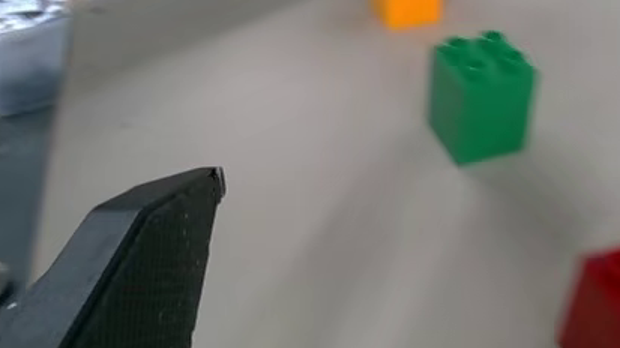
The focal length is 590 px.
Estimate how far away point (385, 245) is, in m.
0.205
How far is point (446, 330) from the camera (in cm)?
17.8
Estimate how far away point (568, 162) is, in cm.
23.9
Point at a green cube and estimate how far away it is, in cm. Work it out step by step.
Pixel: (481, 78)
Edges: (478, 159), (485, 31)
Apparent span = √((485 − 478)² + (159 − 31)²) = 128 px
Real span ≈ 5.1 cm
Distance from the camera = focal length × real span ÷ apparent span = 590 × 5.1 ÷ 128 = 23.5 cm
